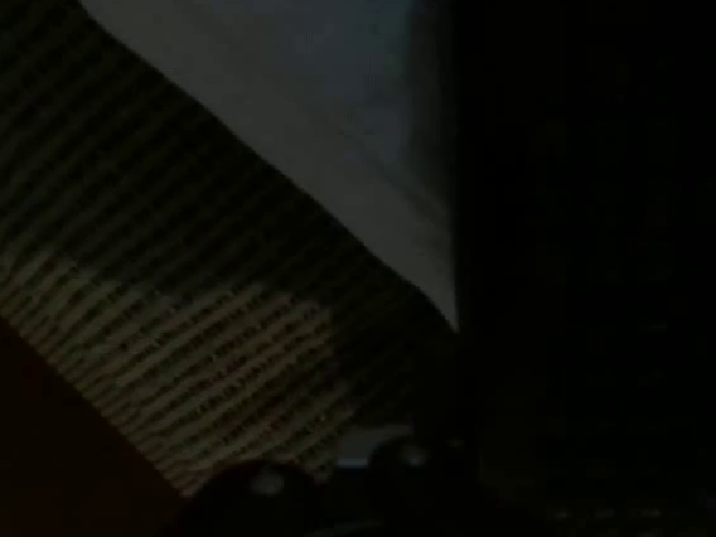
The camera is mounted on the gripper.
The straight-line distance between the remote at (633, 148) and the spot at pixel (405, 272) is 6 cm.
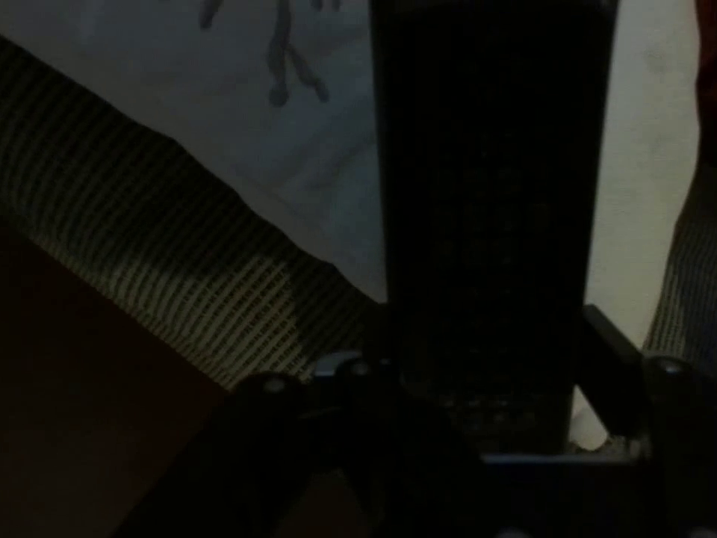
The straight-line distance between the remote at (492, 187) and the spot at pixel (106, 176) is 18 cm.
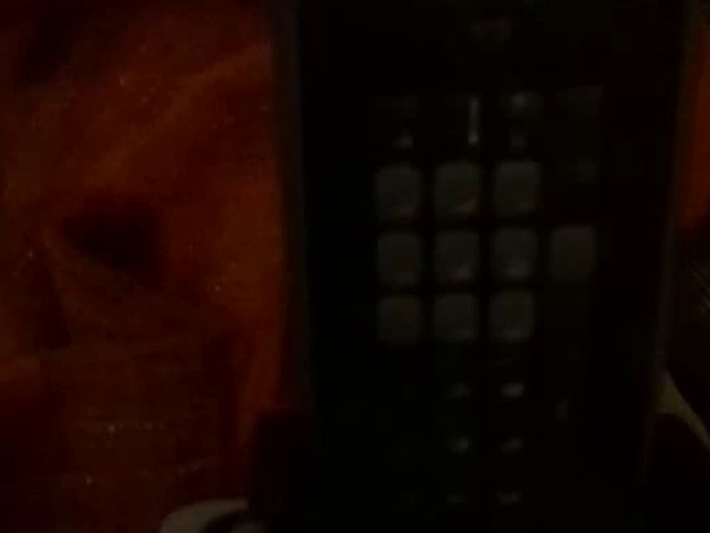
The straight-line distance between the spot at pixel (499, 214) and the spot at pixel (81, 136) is 23 cm.
